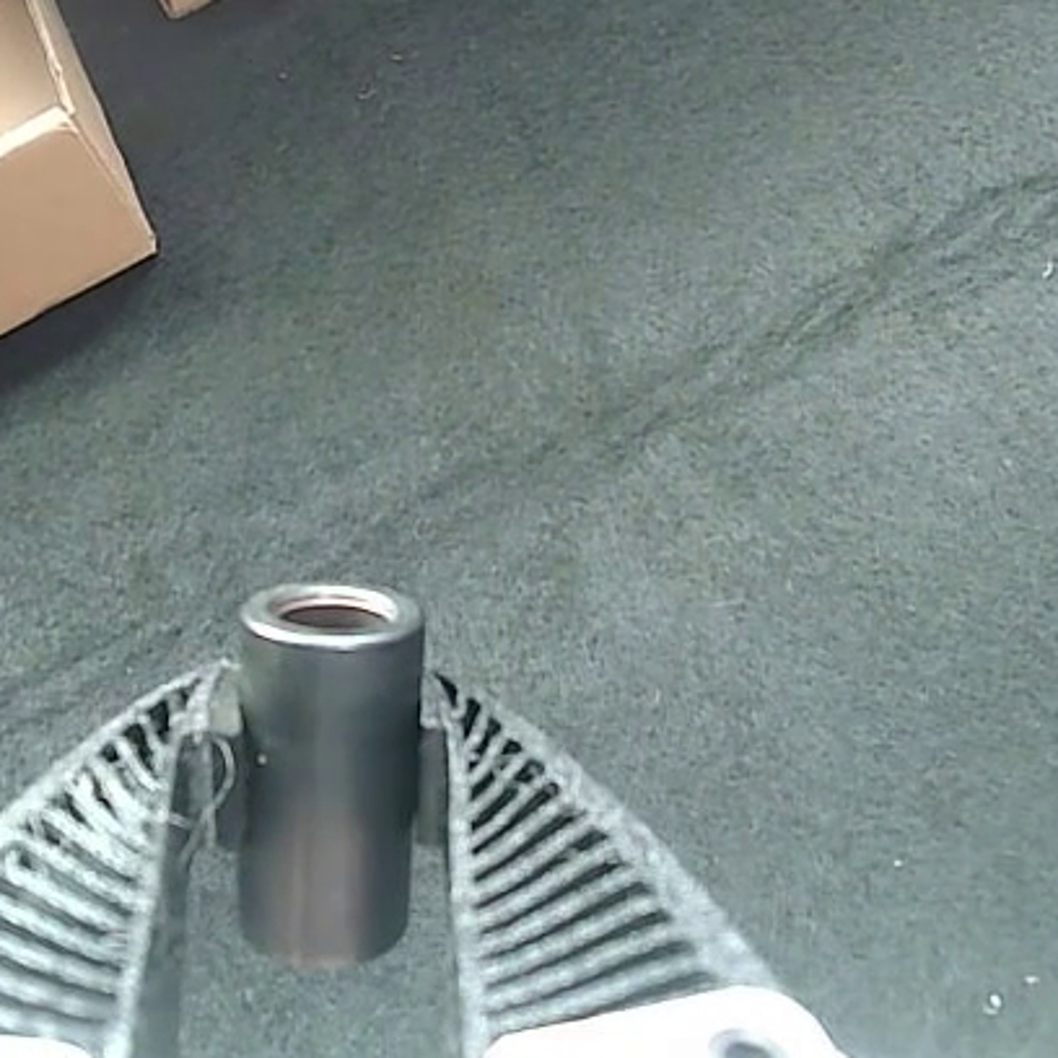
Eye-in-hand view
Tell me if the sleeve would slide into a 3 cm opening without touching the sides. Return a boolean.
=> true
